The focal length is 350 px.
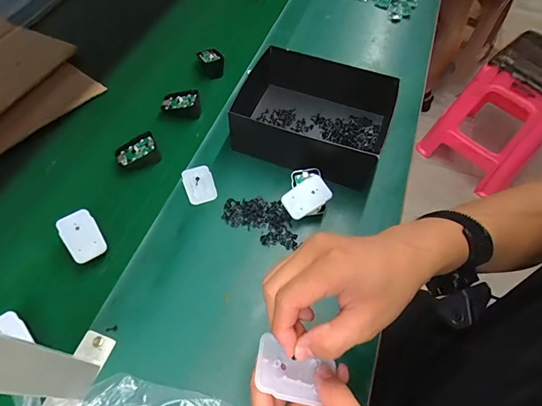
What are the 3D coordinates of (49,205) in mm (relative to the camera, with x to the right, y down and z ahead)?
(-337, 4, 529)

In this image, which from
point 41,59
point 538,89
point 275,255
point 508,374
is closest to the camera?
point 508,374

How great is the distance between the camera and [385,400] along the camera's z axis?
46.8 centimetres

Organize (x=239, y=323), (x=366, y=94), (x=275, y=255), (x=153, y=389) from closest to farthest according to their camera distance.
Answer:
(x=153, y=389) → (x=239, y=323) → (x=275, y=255) → (x=366, y=94)

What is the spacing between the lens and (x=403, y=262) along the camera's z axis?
27.3 cm

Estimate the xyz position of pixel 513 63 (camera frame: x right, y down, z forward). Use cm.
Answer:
(84.5, -48.6, 121.0)

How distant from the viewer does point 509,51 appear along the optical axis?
1232 millimetres

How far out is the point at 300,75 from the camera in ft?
2.078

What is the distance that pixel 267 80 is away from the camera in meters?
0.673

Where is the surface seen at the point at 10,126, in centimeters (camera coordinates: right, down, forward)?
(-44.9, -13.2, 59.8)

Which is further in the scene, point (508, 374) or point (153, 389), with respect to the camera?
point (153, 389)

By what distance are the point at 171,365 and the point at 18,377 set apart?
0.162m

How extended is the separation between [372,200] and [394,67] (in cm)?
36.5

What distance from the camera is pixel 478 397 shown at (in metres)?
0.358

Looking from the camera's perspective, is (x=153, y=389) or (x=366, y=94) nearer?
(x=153, y=389)

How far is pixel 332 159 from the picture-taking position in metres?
0.515

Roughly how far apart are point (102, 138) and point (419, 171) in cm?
127.2

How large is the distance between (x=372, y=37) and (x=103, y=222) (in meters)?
0.683

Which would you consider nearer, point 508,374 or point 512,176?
point 508,374

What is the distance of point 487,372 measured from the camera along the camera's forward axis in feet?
1.179

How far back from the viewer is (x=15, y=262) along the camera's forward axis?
47.2 centimetres

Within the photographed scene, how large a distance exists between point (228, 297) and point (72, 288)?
0.692ft

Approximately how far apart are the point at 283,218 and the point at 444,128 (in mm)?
1289
